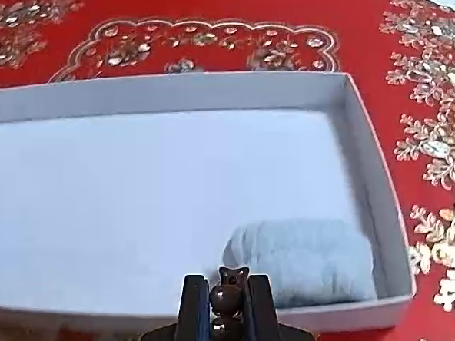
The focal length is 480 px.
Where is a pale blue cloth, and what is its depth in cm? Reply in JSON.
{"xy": [315, 261], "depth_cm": 23.3}
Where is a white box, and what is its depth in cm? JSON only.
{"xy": [93, 192], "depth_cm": 34.0}
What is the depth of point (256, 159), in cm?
35.3
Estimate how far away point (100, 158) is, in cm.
36.5
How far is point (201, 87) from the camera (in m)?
0.386
